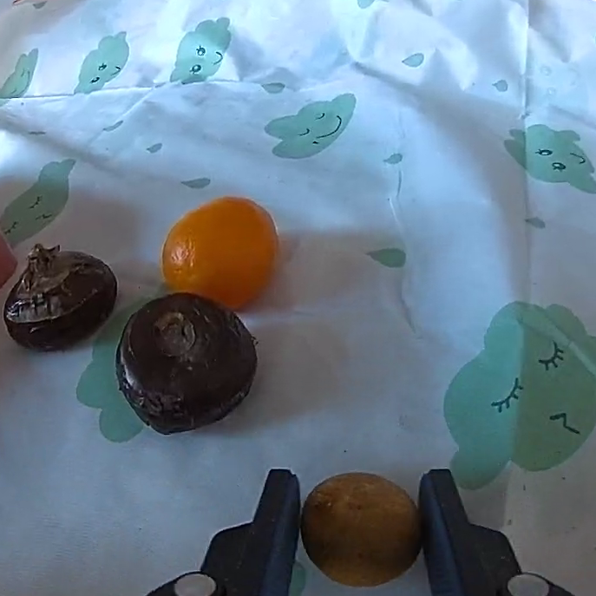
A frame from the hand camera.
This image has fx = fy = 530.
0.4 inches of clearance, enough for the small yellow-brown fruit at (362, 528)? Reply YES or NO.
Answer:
NO
